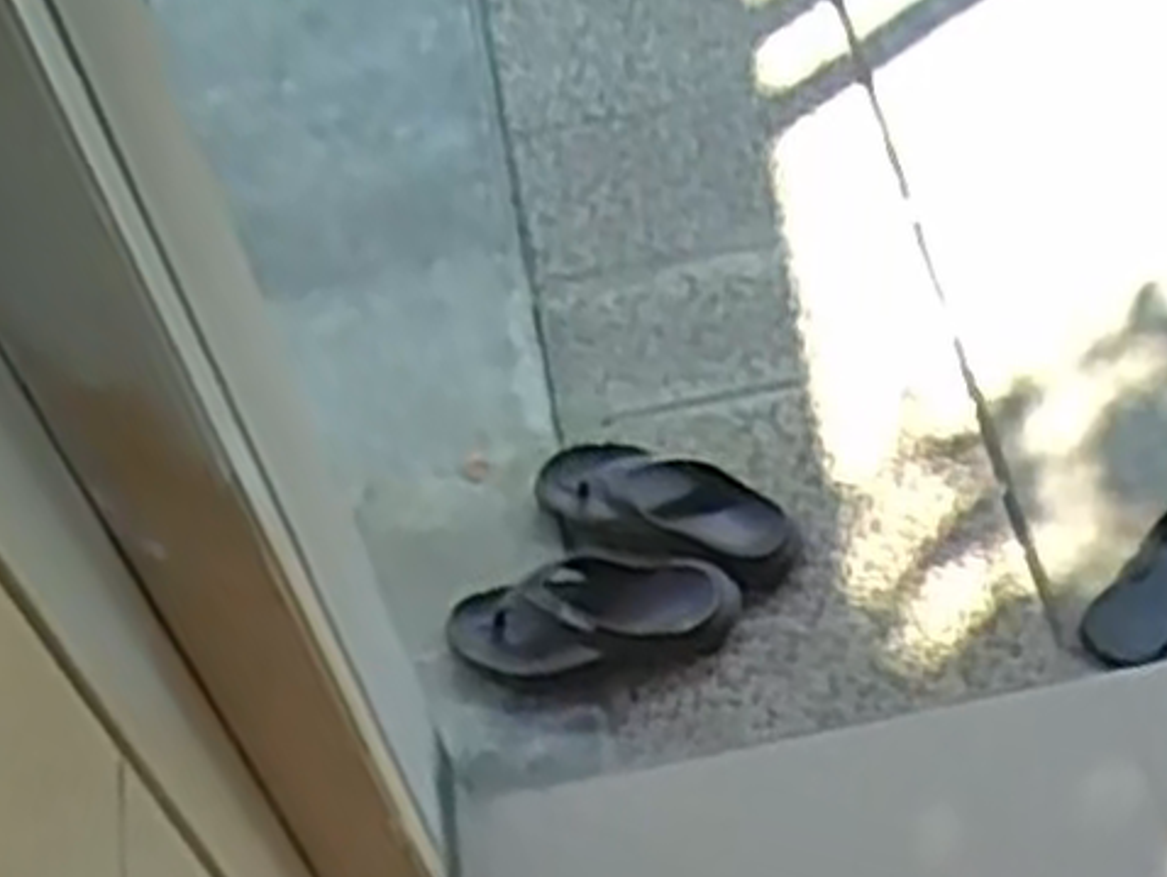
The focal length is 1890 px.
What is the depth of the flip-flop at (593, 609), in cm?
171.6
